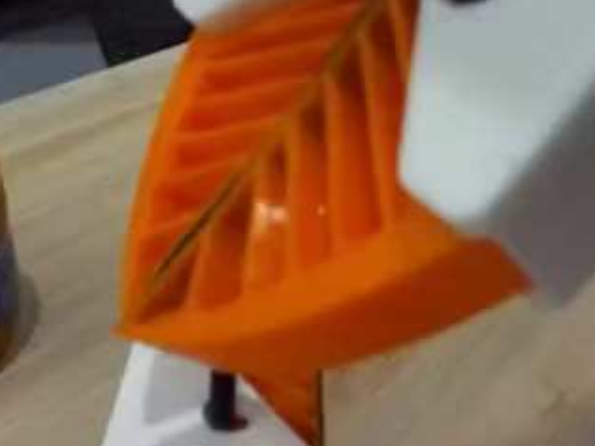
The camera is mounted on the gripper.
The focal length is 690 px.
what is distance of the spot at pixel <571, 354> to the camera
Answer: I'd estimate 15.6 inches.
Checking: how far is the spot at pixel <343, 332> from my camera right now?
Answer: That's 4.2 inches.
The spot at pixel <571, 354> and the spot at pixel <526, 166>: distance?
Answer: I'd say 13.7 inches.
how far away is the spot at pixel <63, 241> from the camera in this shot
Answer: The camera is 18.6 inches from the spot at pixel <63, 241>.
